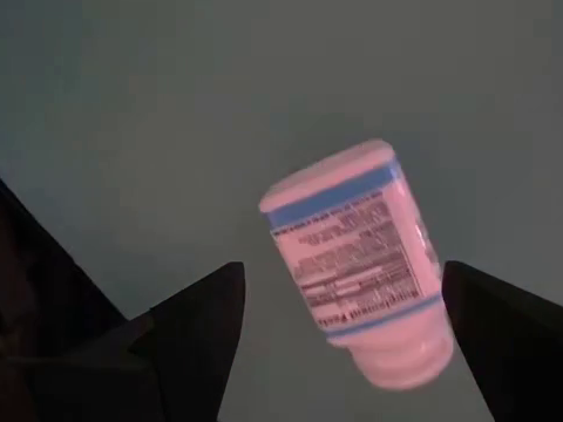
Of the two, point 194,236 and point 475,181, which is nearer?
point 475,181

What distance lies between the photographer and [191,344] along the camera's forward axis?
2.84 inches

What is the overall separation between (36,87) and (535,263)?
0.727 ft

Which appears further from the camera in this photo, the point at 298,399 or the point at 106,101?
the point at 298,399

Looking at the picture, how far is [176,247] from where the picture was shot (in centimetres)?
17.6

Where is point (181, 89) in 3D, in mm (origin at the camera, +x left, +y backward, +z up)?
(39, -153, 48)

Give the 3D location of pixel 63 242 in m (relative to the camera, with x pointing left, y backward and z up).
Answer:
(0.100, -0.182, -0.014)

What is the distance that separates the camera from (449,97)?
0.461 ft

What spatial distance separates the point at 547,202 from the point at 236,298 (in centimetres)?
13.3

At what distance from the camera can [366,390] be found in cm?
18.9

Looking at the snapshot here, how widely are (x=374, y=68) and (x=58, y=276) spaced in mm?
163

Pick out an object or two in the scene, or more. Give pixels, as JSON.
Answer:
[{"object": "white bottle", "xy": [360, 260]}]

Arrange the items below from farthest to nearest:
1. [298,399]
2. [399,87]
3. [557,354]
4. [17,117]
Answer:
[298,399] > [17,117] > [399,87] > [557,354]

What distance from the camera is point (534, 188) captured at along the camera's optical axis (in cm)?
14.7

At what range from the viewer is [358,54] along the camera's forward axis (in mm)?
140

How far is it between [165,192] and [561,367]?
0.15m

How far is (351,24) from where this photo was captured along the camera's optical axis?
137 mm

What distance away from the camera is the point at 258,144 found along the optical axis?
0.512 feet
